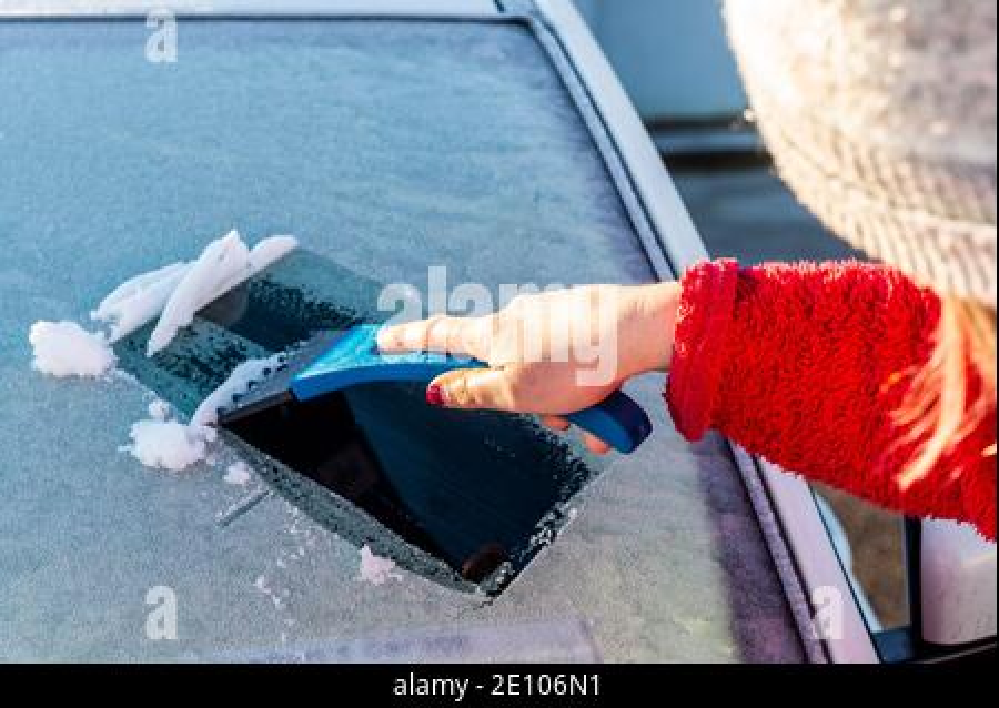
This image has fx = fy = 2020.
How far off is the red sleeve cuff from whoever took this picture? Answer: approximately 1.22 m
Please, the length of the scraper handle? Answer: approximately 0.23 m
